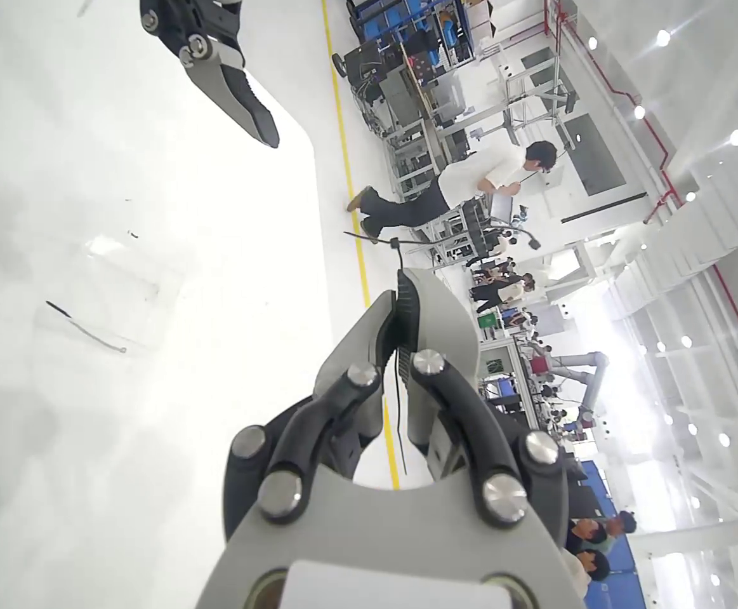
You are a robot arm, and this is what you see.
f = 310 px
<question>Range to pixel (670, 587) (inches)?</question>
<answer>169.0 inches.</answer>
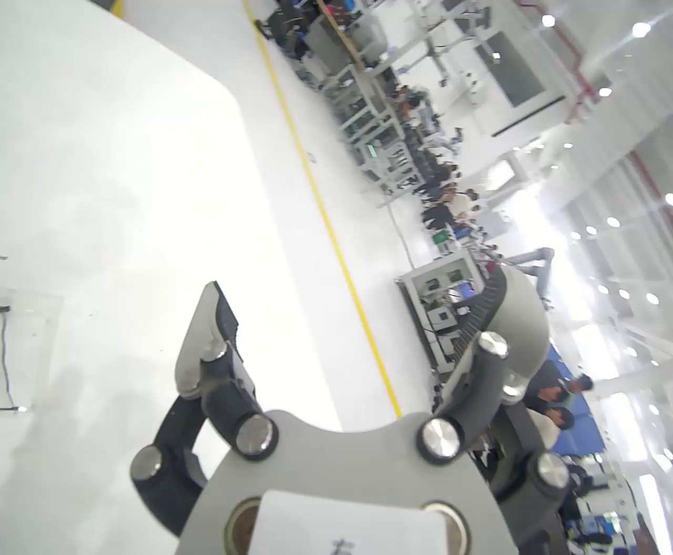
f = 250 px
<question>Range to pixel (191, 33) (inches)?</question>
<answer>67.7 inches.</answer>
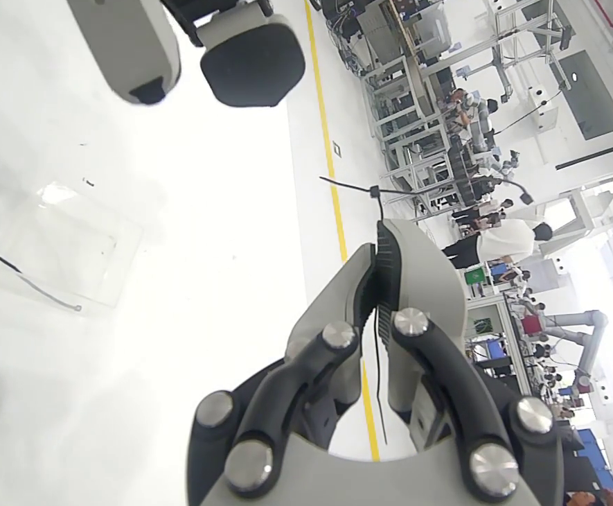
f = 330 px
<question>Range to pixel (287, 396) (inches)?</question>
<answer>2.8 inches.</answer>
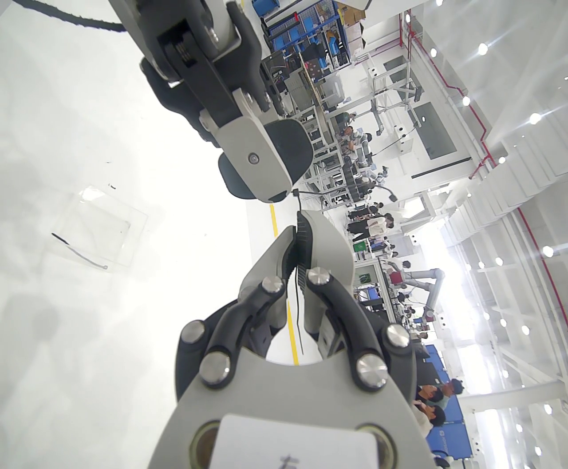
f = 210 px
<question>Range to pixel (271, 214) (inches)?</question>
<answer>99.7 inches.</answer>
